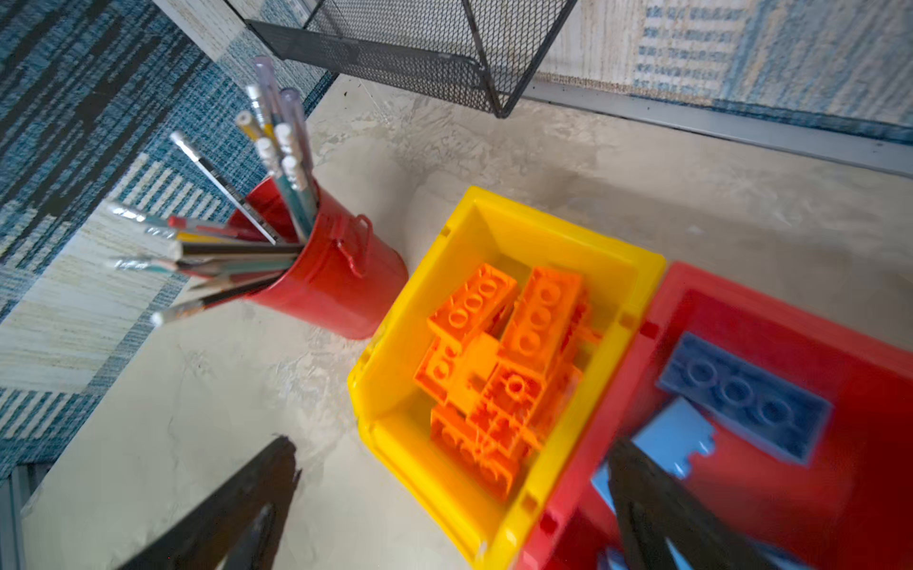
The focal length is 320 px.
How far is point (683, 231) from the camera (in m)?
0.224
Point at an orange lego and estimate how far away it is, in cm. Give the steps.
Pixel: (473, 311)
Opposite edges: (444, 341), (509, 276)
Size in pixels = sqrt((509 - 444)^2 + (341 - 276)^2) = 92 px
True size: about 6.6 cm
Distance = focal length * true size / size in pixels = 320 * 6.6 / 92 = 23.0 cm
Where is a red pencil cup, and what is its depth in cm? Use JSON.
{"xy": [344, 281], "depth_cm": 23.1}
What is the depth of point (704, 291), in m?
0.141
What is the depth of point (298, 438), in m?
0.286
